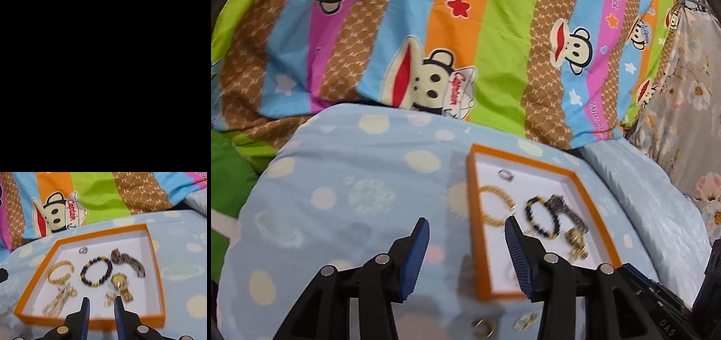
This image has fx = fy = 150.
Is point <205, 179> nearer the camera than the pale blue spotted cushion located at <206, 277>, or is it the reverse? The pale blue spotted cushion located at <206, 277>
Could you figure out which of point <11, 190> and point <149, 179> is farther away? Point <11, 190>
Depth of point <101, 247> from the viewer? About 12.2 inches
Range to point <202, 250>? About 8.6 inches
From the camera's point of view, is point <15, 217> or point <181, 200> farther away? Point <15, 217>
